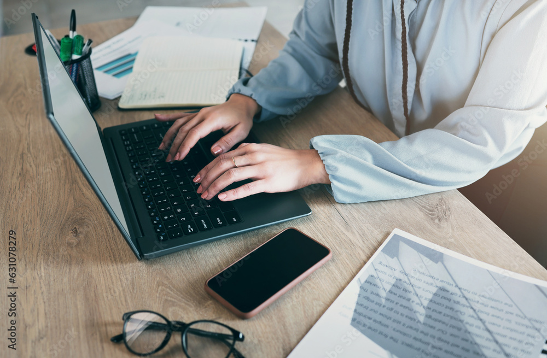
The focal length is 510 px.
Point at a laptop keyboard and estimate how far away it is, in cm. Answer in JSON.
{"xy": [173, 185], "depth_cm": 67.7}
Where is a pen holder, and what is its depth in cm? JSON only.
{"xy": [84, 79], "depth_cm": 81.8}
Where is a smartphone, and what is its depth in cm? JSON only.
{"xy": [267, 272], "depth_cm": 56.2}
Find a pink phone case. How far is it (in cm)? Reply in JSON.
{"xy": [274, 296], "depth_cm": 53.8}
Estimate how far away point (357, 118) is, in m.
0.83
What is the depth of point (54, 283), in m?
0.56
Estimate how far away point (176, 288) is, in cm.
56.0
